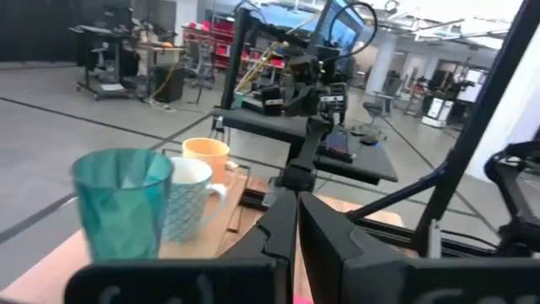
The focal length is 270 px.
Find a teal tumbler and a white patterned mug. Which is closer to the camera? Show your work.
Teal tumbler: at (121, 176), depth ≈ 28.5 cm
White patterned mug: at (191, 187), depth ≈ 35.6 cm
Compare the depths: 28.5 < 35.6
Answer: teal tumbler
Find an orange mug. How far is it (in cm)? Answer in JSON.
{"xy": [208, 150], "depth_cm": 53.0}
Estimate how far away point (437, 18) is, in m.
4.415
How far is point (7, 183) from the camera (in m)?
1.993
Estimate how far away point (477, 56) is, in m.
4.722
